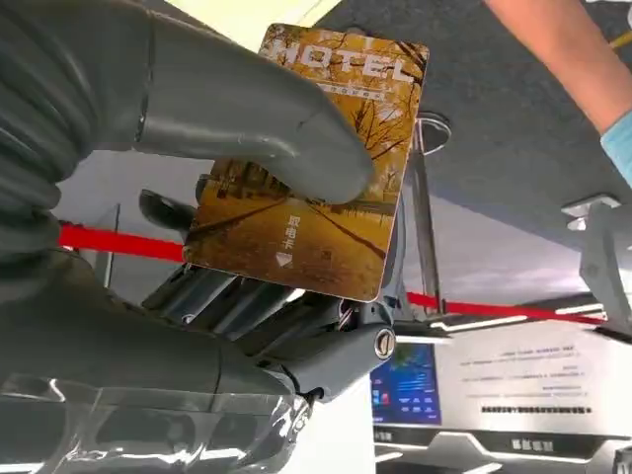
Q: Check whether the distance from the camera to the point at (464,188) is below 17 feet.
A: yes
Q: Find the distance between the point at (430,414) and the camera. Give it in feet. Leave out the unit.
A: 26.6
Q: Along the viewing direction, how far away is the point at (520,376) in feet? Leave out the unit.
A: 22.8
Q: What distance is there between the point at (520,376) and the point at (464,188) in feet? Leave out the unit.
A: 18.5
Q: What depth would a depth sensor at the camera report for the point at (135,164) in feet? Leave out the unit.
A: 7.7
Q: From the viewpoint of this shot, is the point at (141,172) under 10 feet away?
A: yes
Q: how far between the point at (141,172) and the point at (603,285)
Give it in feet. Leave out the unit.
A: 9.8
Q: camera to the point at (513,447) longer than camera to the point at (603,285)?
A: yes
